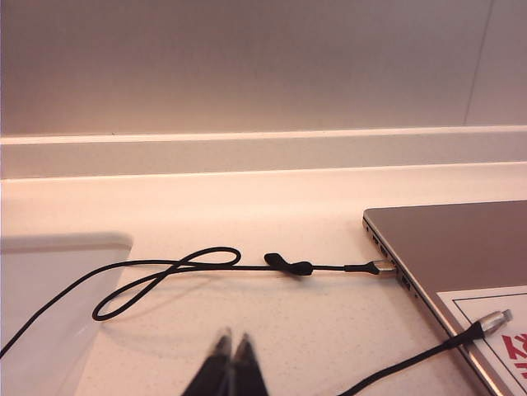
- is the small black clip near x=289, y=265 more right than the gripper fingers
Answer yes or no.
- yes
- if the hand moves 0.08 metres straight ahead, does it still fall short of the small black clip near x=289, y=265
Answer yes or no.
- yes
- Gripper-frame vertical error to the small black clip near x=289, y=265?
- down: 0.124 metres
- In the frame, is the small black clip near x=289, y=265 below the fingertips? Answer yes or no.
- no
